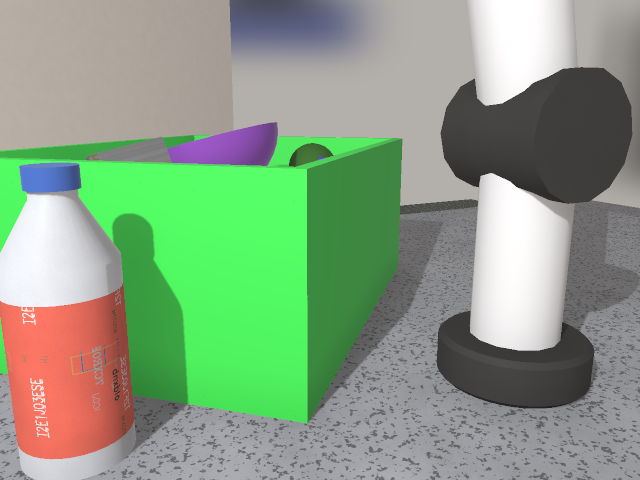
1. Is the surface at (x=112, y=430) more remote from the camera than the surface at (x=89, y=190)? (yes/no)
No
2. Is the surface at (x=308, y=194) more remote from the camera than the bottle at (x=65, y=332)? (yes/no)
Yes
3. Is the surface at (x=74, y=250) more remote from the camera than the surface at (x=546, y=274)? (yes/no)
No
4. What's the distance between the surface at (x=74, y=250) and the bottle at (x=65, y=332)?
About 1.7 inches
